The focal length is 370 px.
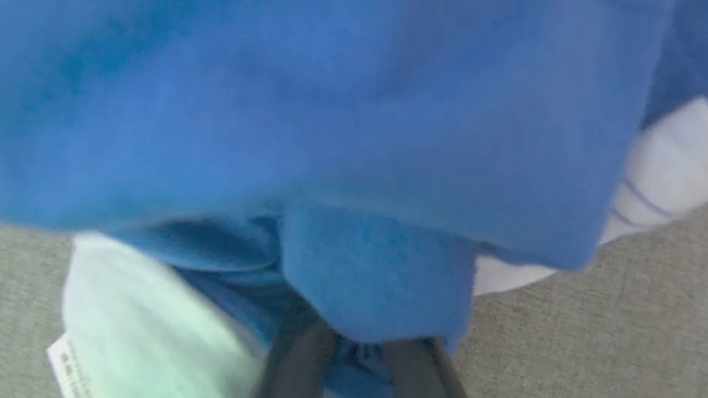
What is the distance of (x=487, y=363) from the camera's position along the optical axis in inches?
4.43

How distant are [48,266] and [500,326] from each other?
0.15m

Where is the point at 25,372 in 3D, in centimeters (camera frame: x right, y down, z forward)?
(-11.4, 6.0, 12.9)

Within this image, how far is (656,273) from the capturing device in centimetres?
11.2

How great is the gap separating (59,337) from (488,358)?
0.14 m

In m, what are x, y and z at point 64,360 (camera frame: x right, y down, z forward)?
(-0.098, 0.055, 0.126)

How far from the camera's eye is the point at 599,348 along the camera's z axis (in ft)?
0.36

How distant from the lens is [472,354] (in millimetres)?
113

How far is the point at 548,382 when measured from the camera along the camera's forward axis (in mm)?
111

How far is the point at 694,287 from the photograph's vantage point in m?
0.11

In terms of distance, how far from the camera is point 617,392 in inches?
4.35

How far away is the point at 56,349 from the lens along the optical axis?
0.415ft

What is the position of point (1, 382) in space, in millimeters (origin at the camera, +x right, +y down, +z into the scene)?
(-126, 65, 130)

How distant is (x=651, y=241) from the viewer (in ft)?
0.37
